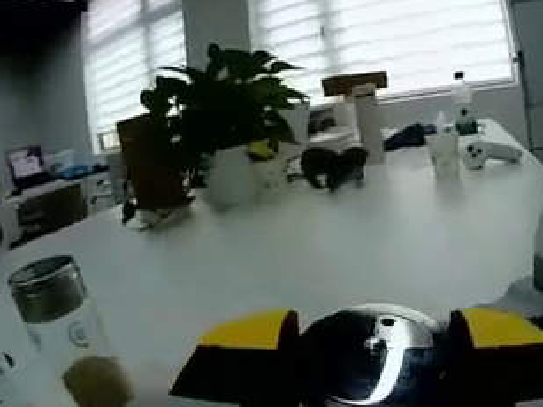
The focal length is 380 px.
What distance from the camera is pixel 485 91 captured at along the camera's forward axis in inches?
70.69

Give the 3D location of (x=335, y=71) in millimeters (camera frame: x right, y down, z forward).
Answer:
(395, -855, 2286)

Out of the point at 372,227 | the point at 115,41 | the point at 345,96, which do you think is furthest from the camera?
the point at 115,41

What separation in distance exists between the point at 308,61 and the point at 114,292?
2211 mm

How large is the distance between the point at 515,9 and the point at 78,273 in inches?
79.62

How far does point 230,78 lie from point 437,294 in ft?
2.274

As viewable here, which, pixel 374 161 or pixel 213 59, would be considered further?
pixel 374 161

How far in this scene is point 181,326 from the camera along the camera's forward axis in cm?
36.8

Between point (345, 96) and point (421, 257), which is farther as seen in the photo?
point (345, 96)

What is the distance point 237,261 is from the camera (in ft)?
1.695

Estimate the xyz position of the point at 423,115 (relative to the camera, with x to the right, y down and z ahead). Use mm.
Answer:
(899, -520, 2037)

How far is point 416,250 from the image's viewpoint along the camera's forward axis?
0.410 meters

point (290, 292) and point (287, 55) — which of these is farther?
point (287, 55)

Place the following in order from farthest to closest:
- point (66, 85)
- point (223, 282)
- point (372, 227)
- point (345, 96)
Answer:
point (66, 85)
point (345, 96)
point (372, 227)
point (223, 282)

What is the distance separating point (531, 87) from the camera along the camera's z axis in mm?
1453

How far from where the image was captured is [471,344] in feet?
0.258

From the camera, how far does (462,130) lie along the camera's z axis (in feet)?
2.991

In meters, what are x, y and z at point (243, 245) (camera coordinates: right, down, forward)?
(-0.045, 0.064, 0.578)

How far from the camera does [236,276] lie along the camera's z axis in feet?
1.525

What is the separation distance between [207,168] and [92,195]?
2162 millimetres

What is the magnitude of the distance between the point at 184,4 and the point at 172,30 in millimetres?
275

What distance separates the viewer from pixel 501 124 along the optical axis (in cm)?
180.5

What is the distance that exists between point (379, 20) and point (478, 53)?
2.159 ft
